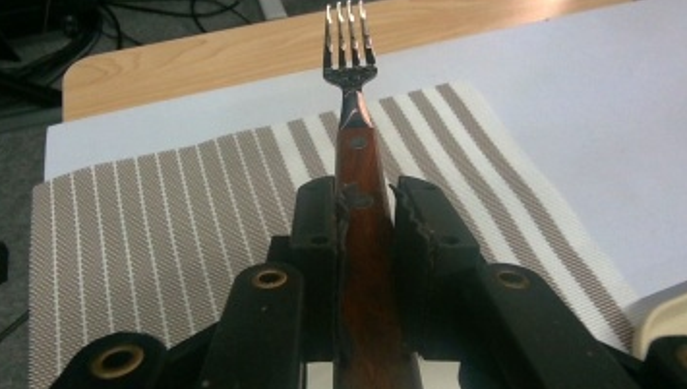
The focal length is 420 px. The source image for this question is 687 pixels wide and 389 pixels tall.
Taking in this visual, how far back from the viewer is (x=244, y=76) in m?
0.336

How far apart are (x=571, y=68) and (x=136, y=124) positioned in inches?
12.69

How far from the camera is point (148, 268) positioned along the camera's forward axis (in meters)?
0.221

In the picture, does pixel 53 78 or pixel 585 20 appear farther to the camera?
pixel 53 78

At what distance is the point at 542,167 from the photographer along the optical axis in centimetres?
27.4

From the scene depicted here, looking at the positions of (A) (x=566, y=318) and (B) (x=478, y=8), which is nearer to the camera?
(A) (x=566, y=318)

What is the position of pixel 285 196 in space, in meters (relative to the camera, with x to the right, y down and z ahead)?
(-0.035, 0.001, 0.251)

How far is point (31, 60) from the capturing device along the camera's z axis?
118.1cm

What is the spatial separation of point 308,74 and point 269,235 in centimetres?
13.6

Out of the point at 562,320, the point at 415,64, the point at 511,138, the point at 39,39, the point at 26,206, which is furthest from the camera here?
the point at 39,39

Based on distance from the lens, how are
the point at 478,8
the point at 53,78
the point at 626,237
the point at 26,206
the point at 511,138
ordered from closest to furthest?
1. the point at 626,237
2. the point at 511,138
3. the point at 478,8
4. the point at 26,206
5. the point at 53,78

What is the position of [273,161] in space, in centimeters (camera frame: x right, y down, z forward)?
(-4.4, -2.1, 26.4)

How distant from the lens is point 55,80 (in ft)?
3.672

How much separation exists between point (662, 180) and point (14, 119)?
1321mm

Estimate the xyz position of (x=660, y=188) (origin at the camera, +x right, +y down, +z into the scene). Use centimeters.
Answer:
(19.9, -0.4, 27.0)

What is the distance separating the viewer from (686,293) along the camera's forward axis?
0.216m

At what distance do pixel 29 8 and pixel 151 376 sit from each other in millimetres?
1358

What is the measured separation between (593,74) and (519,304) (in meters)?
0.324

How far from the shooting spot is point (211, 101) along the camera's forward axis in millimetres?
291

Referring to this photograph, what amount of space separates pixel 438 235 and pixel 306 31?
33.1 centimetres

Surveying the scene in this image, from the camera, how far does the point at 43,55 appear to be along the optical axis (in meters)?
1.195

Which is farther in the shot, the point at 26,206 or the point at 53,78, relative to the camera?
the point at 53,78

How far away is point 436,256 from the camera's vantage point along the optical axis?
77 mm
